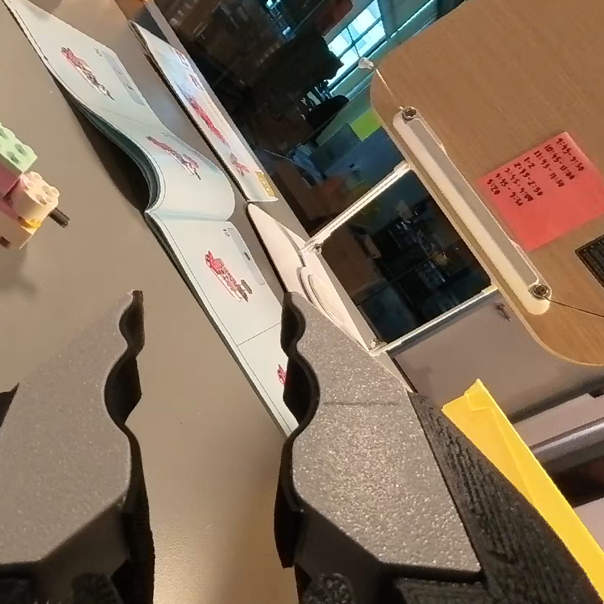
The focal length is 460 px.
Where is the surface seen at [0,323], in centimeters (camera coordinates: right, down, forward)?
(-10.6, 0.7, 14.5)

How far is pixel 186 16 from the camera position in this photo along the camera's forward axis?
3662 millimetres

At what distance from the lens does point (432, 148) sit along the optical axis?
0.445 metres

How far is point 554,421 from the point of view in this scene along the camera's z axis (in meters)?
3.903

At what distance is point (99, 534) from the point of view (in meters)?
0.061

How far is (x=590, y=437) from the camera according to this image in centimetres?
382.8

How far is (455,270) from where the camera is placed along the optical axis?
14.430 feet

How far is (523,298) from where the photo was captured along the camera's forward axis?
422 mm

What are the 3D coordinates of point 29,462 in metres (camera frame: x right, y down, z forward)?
(-0.046, 0.027, 0.068)

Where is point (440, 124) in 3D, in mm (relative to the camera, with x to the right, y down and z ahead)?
(119, -160, 469)

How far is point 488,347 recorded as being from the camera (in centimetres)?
401.3

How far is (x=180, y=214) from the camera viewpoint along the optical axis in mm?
318
